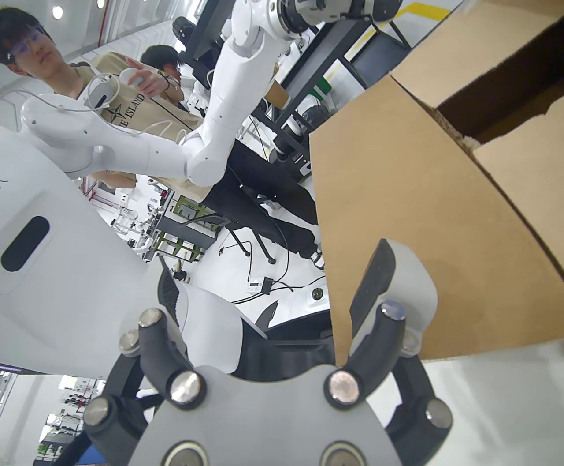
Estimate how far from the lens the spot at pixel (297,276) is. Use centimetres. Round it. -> 137cm
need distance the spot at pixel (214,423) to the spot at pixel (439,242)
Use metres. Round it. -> 0.13m
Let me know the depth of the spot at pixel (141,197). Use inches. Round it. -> 165in
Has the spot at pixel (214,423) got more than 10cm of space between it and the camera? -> no
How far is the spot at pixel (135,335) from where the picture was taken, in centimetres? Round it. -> 8cm
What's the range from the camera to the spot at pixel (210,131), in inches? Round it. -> 18in
